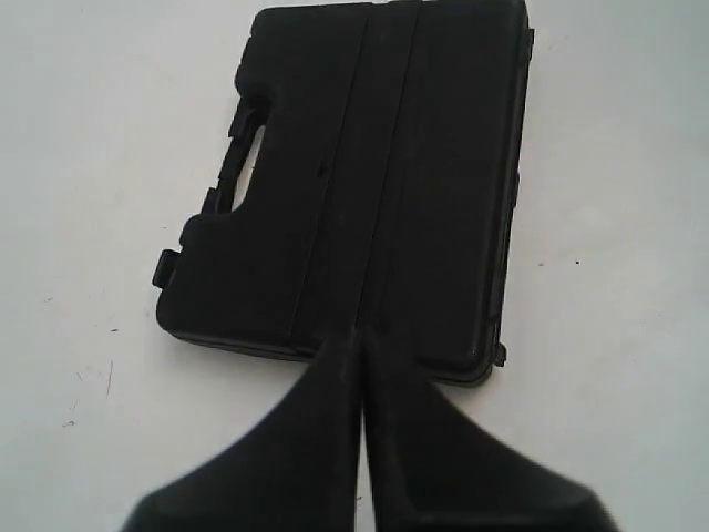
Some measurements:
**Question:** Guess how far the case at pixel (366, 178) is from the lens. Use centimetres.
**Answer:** 35.4

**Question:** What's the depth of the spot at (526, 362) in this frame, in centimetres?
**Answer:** 33.9

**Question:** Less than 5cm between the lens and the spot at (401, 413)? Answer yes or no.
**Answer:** No.

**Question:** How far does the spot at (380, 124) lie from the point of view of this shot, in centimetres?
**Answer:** 36.9

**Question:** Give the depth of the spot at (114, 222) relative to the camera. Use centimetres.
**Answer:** 47.4

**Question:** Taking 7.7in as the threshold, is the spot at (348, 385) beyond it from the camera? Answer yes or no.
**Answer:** No.

